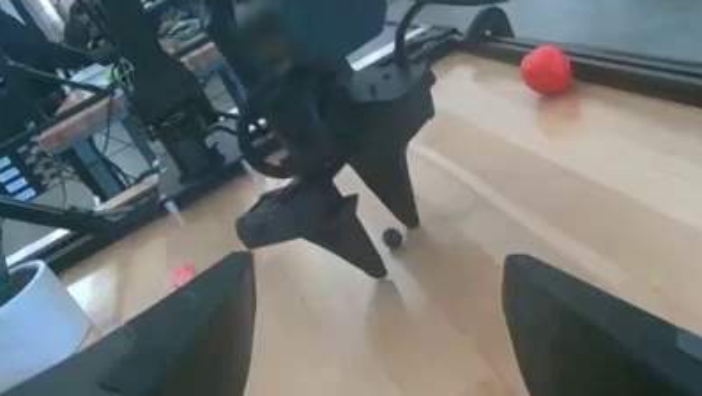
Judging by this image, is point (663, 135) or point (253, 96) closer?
point (253, 96)

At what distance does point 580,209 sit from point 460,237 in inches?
3.24

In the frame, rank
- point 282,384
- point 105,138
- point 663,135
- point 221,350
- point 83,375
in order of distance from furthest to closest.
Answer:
point 105,138, point 663,135, point 282,384, point 221,350, point 83,375

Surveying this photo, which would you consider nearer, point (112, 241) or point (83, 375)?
point (83, 375)

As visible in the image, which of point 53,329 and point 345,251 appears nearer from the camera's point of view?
point 345,251

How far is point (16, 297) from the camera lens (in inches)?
18.51

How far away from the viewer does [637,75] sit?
0.468 metres

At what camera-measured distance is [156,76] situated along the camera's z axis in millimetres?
638

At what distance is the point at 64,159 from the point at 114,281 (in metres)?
1.471

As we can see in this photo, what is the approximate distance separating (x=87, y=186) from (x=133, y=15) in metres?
1.515

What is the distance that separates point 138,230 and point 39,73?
64.71 inches

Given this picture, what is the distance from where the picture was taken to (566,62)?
1.704ft

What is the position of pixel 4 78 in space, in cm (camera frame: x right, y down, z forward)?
(-121.6, -41.9, 194.3)

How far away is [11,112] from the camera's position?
1.922 m

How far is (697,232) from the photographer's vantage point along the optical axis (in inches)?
12.57

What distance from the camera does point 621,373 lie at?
0.071 metres

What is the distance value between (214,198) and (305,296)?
299mm

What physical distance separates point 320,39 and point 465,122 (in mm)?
297

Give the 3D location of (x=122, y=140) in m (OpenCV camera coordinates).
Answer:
(-0.783, -0.198, 1.927)

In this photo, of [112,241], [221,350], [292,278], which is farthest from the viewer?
[112,241]

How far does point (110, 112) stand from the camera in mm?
1862

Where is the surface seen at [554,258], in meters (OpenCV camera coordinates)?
(0.123, 0.037, 0.350)

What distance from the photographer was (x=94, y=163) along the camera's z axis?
6.129 ft
